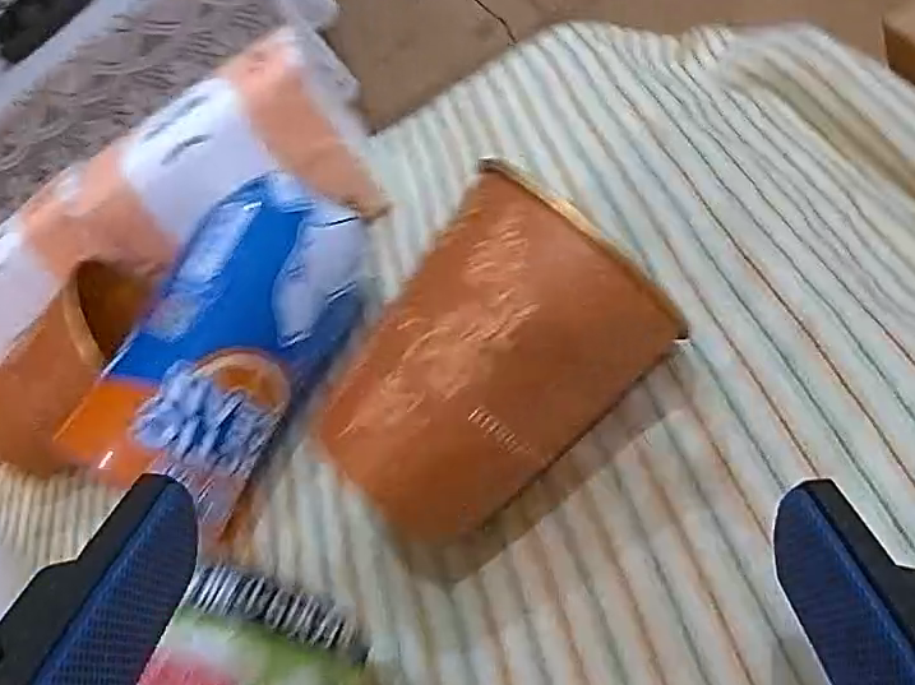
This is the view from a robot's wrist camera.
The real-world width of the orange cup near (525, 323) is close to six centimetres.
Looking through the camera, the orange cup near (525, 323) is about eighteen centimetres away.
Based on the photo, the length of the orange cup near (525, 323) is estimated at eight centimetres.
